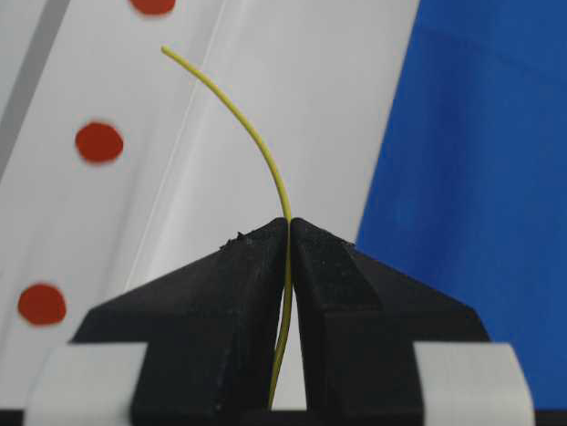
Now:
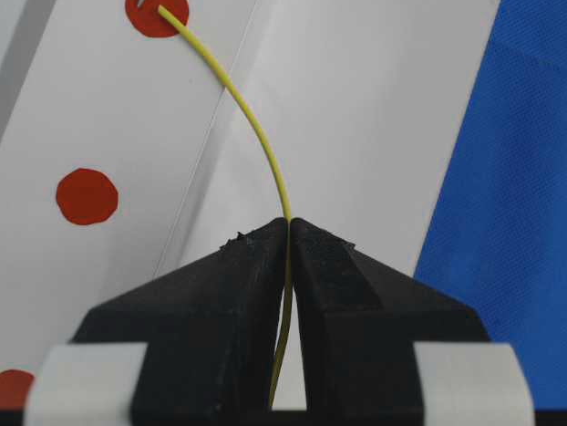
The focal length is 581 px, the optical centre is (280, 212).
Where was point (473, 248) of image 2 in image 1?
[414, 192]
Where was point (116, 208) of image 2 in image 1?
[121, 150]
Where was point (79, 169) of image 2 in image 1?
[93, 123]
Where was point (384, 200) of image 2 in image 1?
[337, 151]
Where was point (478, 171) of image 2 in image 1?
[414, 129]
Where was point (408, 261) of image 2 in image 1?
[360, 201]
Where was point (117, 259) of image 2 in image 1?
[123, 191]
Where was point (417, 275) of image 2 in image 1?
[369, 214]
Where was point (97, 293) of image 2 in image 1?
[108, 218]
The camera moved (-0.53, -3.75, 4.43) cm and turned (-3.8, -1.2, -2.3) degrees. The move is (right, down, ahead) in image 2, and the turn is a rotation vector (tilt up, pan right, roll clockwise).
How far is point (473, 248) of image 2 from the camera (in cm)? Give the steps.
Match in image 1: (414, 192)
Lens distortion: small
Without the rotation = (414, 192) rotated by (3.8, 1.2, 2.3) degrees = (429, 159)
Disparity in y = 159 - 248 = -89 px
Pixels from centre = 159 - 212 = -53 px
Depth = (focal length · move down - pixels from centre · move ahead) / disparity = (581 · (-3.75) - (-53) · 4.43) / (-89) = (-2178.75 - (-234.79)) / (-89) = -1943.96 / (-89) = 21.8 cm
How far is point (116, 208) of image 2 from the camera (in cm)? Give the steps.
Match in image 1: (121, 150)
Lens distortion: small
Without the rotation = (121, 150) rotated by (3.8, 1.2, 2.3) degrees = (136, 105)
Disparity in y = 105 - 208 = -103 px
Pixels from centre = 105 - 212 = -107 px
Depth = (focal length · move down - pixels from centre · move ahead) / disparity = (581 · (-3.75) - (-107) · 4.43) / (-103) = (-2178.75 - (-474.01)) / (-103) = -1704.74 / (-103) = 16.6 cm
